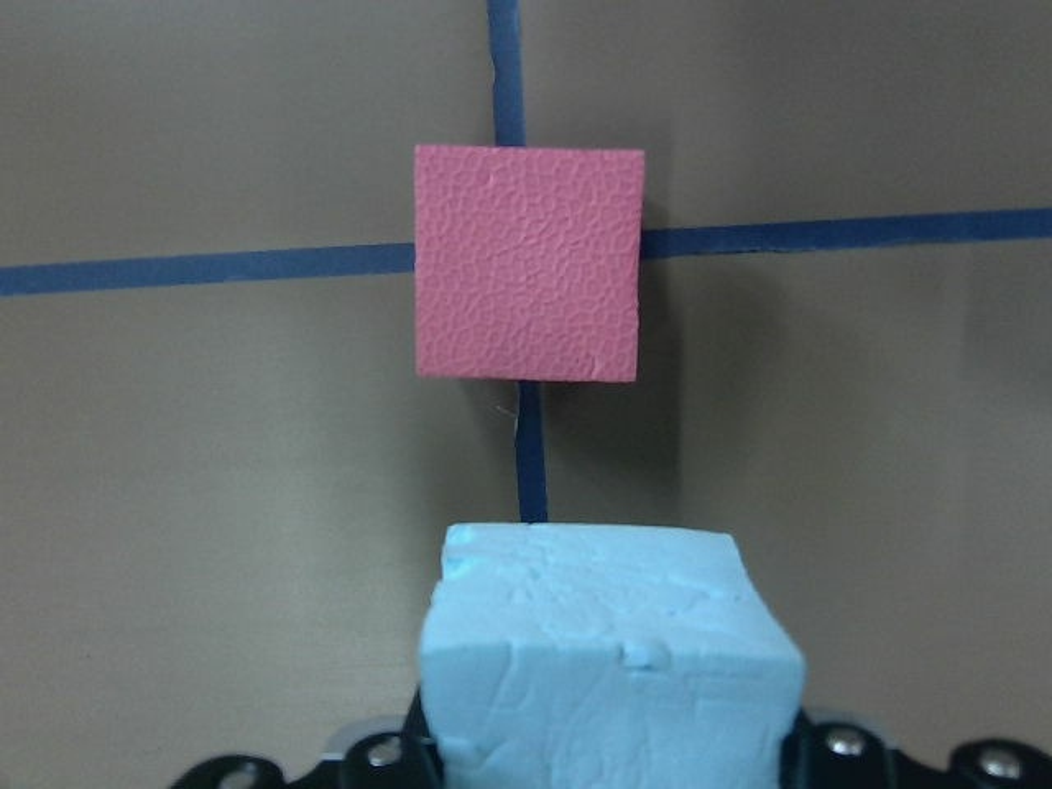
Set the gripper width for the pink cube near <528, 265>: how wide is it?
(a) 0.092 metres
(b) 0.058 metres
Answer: b
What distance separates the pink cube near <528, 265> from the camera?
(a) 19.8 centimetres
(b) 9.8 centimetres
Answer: a
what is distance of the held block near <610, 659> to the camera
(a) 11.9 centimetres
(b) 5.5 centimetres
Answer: a
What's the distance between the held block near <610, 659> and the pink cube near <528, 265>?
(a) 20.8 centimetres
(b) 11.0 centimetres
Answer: b
